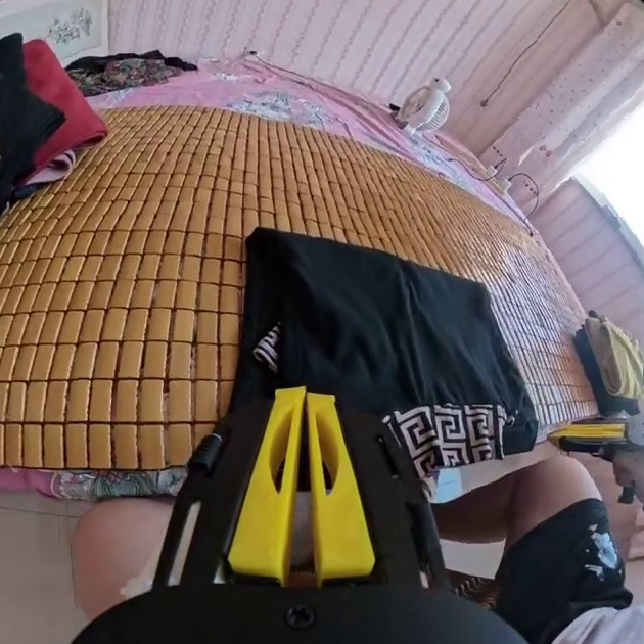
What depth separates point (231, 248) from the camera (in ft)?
1.241

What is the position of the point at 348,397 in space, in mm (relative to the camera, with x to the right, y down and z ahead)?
(29, 79, 299)

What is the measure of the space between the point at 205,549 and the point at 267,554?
0.015m

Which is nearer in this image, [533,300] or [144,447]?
[144,447]

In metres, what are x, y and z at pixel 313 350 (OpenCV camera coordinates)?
(-0.010, 0.031, 0.321)

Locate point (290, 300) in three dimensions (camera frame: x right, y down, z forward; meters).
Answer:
(-0.038, -0.028, 0.353)

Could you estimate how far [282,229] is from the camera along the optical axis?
0.443 meters

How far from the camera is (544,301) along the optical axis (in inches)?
29.49

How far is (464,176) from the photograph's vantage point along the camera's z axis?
1125mm

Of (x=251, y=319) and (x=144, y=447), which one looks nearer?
(x=144, y=447)

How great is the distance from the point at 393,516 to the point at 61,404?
0.987 feet

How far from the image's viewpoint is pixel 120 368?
23.8 centimetres

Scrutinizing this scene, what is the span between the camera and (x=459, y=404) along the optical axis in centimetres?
35.7

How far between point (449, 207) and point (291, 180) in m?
0.500

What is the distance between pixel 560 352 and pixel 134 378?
3.006 ft

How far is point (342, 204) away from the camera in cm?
55.8

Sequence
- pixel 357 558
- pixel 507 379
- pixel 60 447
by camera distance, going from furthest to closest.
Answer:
1. pixel 507 379
2. pixel 60 447
3. pixel 357 558

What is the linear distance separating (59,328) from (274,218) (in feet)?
1.126

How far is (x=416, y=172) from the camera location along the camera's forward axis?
86.1 cm

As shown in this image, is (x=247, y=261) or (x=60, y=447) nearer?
(x=60, y=447)

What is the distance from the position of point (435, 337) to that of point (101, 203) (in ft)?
1.812

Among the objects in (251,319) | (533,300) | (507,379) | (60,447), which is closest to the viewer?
(60,447)

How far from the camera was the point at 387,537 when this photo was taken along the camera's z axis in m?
0.056
